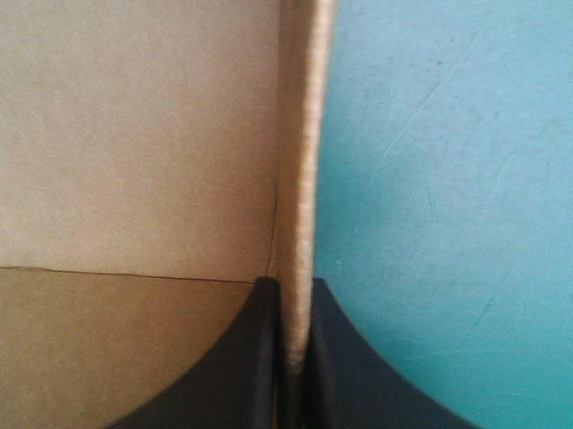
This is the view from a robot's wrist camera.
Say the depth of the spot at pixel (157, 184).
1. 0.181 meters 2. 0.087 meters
1
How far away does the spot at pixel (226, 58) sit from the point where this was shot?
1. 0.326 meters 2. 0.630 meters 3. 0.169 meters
3
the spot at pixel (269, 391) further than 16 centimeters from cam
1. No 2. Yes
1
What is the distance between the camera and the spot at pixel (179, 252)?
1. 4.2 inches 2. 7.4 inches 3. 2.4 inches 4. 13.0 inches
2
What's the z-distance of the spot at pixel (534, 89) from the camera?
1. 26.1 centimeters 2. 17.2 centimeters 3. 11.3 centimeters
2
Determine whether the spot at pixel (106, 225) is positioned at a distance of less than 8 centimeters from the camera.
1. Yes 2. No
2
